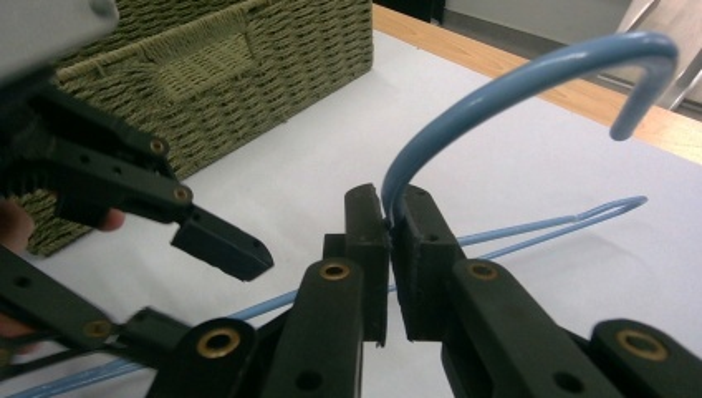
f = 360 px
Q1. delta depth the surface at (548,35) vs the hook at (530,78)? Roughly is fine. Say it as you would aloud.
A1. Sixty inches.

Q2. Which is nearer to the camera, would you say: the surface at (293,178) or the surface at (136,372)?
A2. The surface at (136,372).

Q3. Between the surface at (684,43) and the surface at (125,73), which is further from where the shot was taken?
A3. The surface at (684,43).

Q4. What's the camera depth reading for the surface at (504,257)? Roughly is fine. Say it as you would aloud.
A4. Ten inches.

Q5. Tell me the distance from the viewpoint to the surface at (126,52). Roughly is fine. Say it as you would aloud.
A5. Ten inches.

